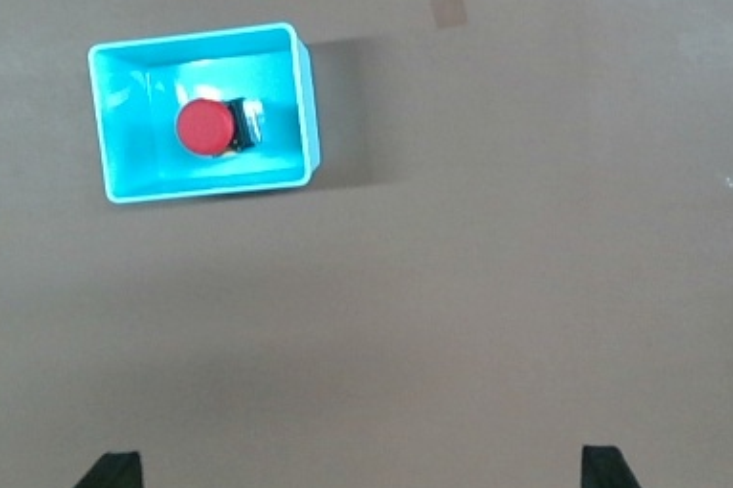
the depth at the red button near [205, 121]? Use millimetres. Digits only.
488

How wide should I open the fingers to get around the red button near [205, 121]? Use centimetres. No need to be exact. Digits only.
4

